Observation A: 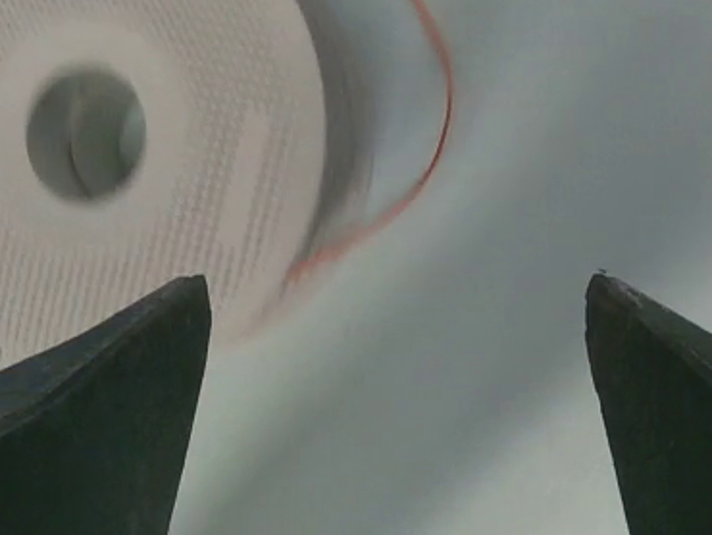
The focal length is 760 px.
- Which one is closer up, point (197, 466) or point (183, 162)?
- point (183, 162)
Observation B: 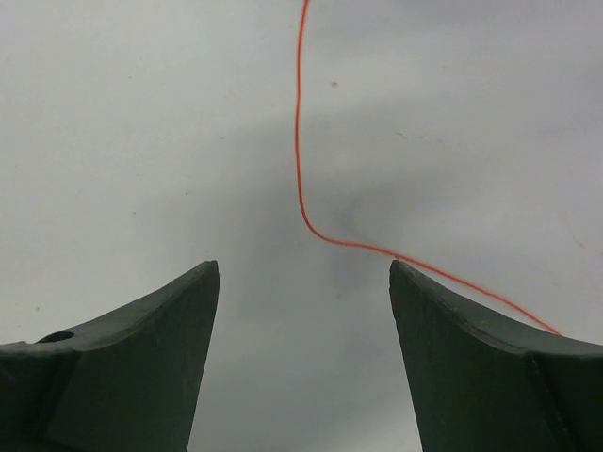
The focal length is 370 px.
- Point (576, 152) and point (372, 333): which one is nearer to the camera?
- point (372, 333)
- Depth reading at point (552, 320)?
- around 25.9 centimetres
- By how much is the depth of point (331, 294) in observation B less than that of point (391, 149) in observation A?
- 9.4 centimetres
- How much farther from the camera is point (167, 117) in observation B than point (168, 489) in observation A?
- 10.6 centimetres
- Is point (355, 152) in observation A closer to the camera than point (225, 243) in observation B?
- no
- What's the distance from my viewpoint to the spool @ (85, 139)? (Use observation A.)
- around 32.2 centimetres
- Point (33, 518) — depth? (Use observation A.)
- around 8.3 centimetres
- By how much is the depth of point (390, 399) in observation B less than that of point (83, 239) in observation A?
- 6.8 centimetres
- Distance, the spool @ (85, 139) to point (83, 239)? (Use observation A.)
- around 4.8 centimetres
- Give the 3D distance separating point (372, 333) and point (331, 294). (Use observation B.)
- around 3.7 centimetres
